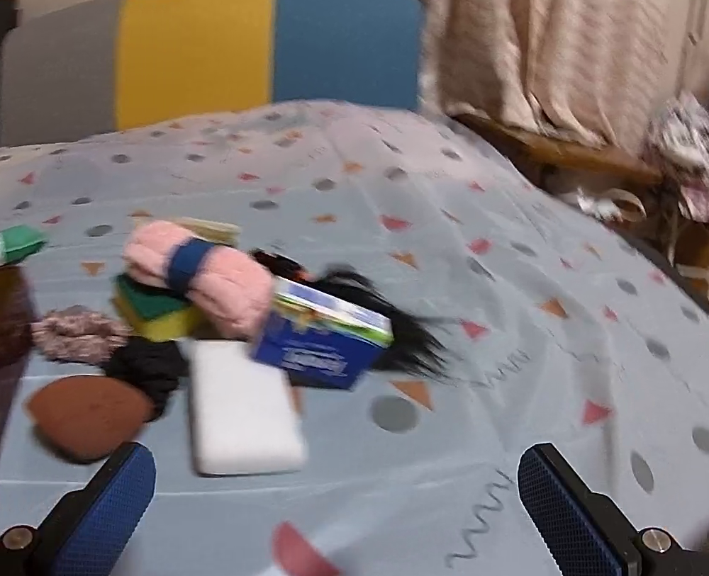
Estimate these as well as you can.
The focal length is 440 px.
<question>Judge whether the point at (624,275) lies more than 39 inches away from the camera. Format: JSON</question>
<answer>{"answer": false}</answer>
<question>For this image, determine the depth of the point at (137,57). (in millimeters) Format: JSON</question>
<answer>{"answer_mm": 842}</answer>
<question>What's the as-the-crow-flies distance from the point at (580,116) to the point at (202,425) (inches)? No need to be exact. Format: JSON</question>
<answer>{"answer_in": 55}</answer>
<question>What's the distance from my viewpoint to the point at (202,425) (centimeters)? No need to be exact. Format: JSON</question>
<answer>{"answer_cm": 22}</answer>
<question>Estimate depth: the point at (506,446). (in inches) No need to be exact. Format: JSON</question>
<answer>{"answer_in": 10}</answer>
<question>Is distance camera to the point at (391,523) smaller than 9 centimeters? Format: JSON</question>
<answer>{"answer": false}</answer>
